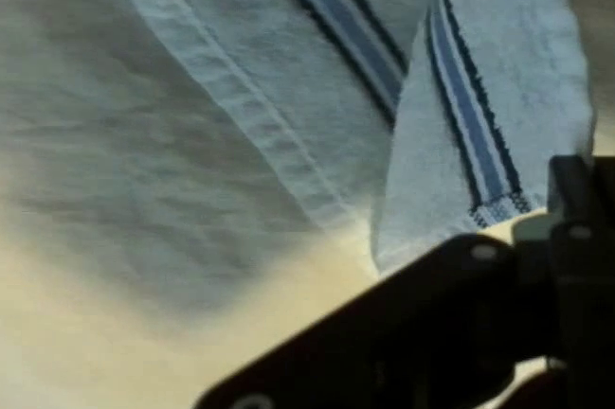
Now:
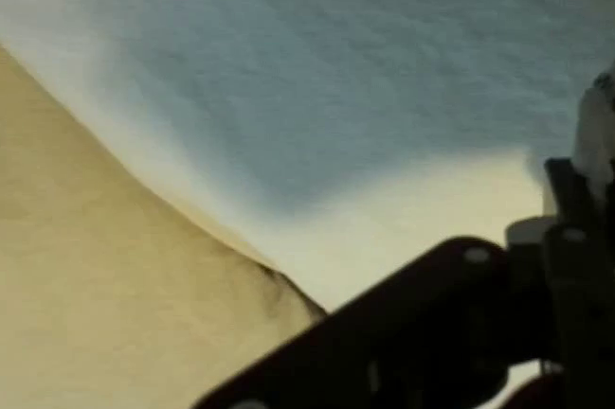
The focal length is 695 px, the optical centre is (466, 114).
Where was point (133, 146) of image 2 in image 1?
out of view
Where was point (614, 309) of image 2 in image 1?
on the gripper
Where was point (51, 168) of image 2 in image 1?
out of view
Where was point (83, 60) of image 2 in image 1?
out of view
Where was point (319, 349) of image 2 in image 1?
on the gripper
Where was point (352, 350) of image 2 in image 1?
on the gripper
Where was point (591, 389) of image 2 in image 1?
on the gripper
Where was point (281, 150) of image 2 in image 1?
out of view
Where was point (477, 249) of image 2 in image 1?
on the gripper
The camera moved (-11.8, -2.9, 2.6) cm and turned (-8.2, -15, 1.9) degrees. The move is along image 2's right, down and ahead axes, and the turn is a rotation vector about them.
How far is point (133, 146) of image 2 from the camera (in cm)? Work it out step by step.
Match in image 1: out of view, so can't triangulate
Depth by eye ≈ 25.7 cm
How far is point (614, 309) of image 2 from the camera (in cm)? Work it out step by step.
Match in image 1: it moves with the camera, so can't triangulate
Depth by eye ≈ 9.8 cm
